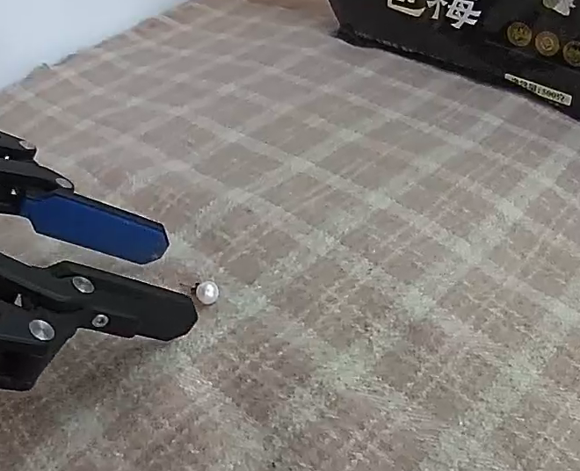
Distance of the point at [576, 394] relative to the point at [210, 148] in metres? Format: JSON
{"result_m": 0.212}

Which one is farther, camera-wise: the point at [276, 173] or the point at [576, 394]? Format: JSON
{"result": "point at [276, 173]"}

Range to the point at [129, 333] in metres? Format: JSON
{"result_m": 0.162}

Find the distance between the point at [135, 316] and the camera. (in metres) Format: JSON
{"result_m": 0.160}

When you look at this photo, can you tell me which of the two, the point at [387, 65] or the point at [210, 148], is positioned farther away from the camera that took it? Format: JSON
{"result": "point at [387, 65]"}

How far does the point at [284, 157] lie from the point of view of this shot in metres? Format: JSON
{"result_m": 0.277}

What's the length of the vector from the point at [135, 316] to the point at [129, 333] in metres? Format: JSON
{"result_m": 0.007}

Please determine how far apart the point at [387, 65] and the point at [284, 157] are. (in metres) Format: JSON
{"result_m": 0.144}

